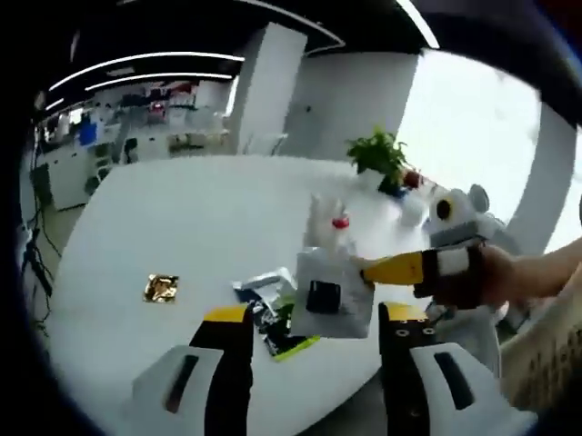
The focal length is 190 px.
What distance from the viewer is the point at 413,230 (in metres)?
0.757

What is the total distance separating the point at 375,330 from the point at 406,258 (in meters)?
0.242

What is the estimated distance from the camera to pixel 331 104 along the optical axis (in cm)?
266.0

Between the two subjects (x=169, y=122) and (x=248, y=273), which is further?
(x=169, y=122)

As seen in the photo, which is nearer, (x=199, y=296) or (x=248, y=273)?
(x=199, y=296)

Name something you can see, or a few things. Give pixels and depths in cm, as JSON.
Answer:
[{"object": "dark sachets", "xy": [273, 319], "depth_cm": 27.8}, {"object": "potted plant", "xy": [380, 154], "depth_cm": 95.3}, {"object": "white table", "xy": [181, 227], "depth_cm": 40.2}, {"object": "small gold packet", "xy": [162, 288], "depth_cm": 25.1}, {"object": "translucent sachet", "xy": [330, 292], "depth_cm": 12.5}]

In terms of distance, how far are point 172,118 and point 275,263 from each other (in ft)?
9.596

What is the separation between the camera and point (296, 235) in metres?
0.505

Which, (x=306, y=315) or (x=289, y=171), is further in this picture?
(x=289, y=171)

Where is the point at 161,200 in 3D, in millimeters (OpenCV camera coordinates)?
(-472, -73, 473)

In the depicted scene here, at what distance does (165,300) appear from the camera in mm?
237

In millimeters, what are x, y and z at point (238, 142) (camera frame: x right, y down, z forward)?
(-1027, -1165, 2458)

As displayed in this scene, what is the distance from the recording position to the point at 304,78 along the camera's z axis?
9.242 ft

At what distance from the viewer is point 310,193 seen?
0.792 meters

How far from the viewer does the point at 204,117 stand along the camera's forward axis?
234.2 centimetres

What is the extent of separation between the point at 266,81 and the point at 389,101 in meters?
1.742

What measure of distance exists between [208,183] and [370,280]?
0.706 metres

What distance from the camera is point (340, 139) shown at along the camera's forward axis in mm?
2752
